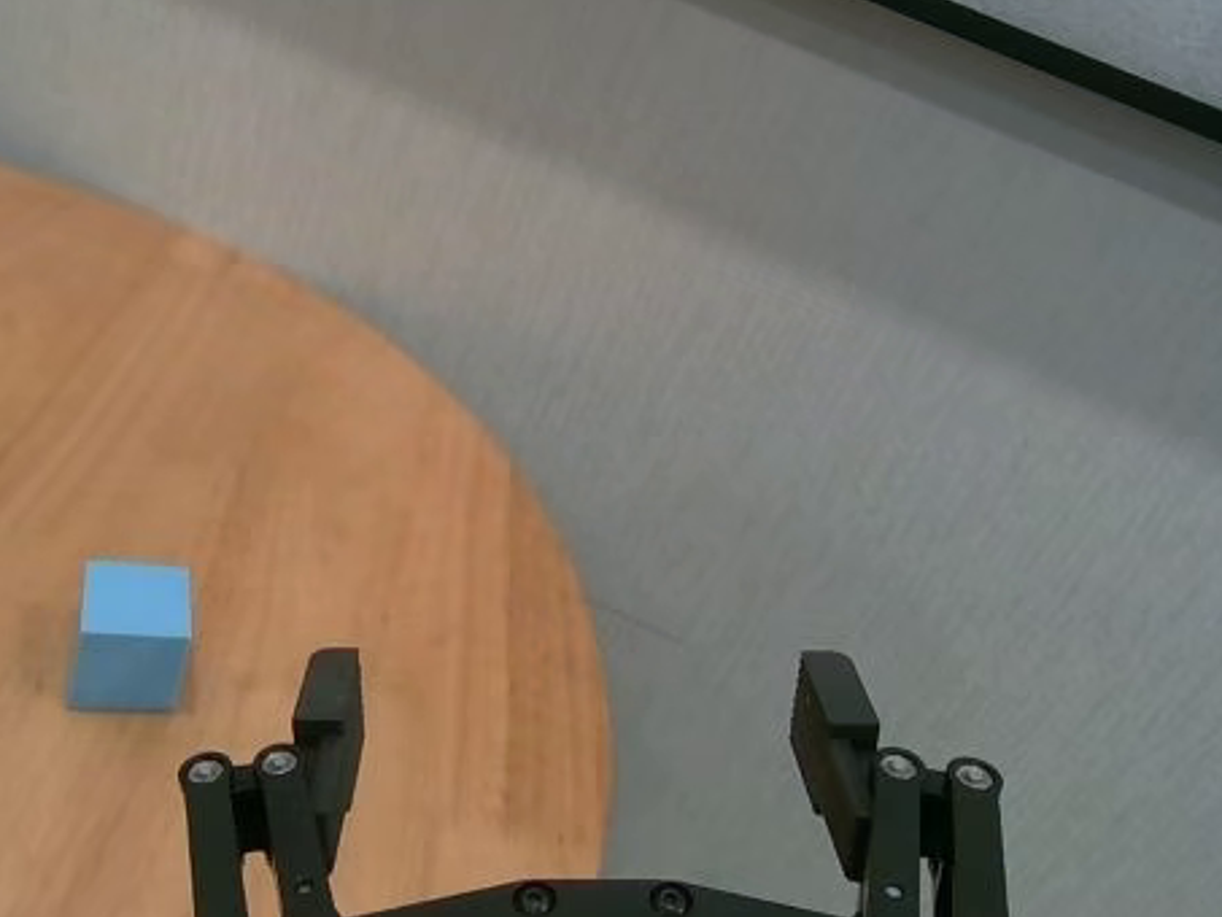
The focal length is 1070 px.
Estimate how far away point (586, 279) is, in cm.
54.9
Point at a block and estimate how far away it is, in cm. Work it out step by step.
Pixel: (136, 621)
Endpoints: (124, 710), (140, 566)
Apparent size = √((140 - 124)² + (710 - 566)²) = 145 px
True size ≈ 4.1 cm
Distance from the camera = focal length · true size / apparent size = 1070 · 4.1 / 145 = 30.3 cm
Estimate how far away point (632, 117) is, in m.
0.51
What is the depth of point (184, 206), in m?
0.59
